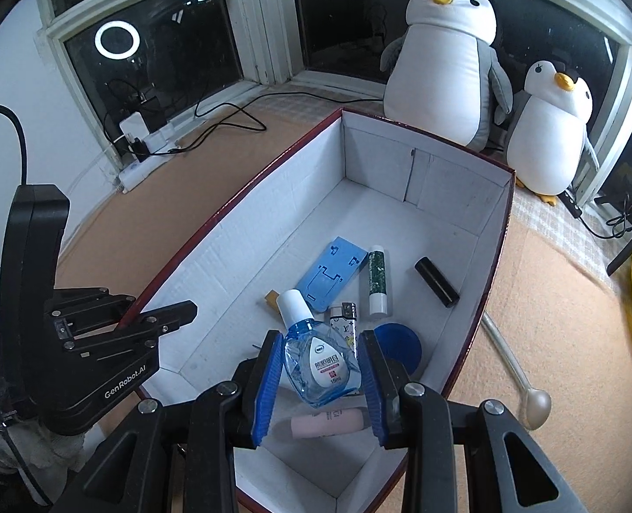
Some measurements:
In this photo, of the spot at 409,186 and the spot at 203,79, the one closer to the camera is the spot at 409,186.
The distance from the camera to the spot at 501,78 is 10 in.
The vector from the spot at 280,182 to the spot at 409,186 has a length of 6 in.
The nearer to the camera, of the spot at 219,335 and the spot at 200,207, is the spot at 219,335.
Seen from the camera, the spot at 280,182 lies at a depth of 9 in.
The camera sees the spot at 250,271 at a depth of 10 in.
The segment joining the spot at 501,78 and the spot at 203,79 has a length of 23 in.
